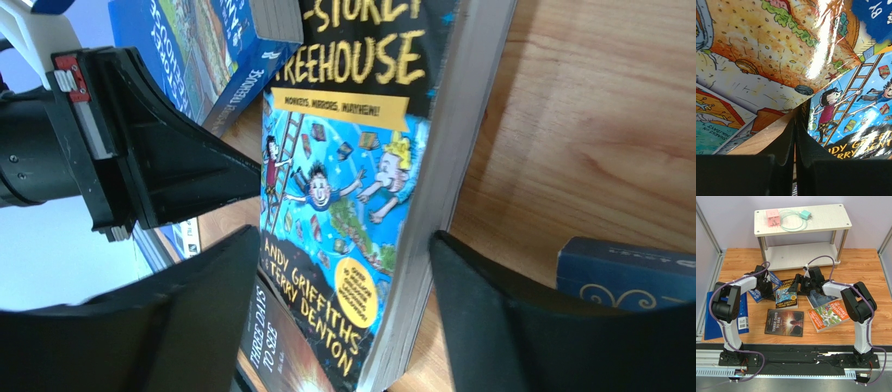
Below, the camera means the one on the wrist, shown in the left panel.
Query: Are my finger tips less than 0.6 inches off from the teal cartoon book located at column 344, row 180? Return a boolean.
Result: False
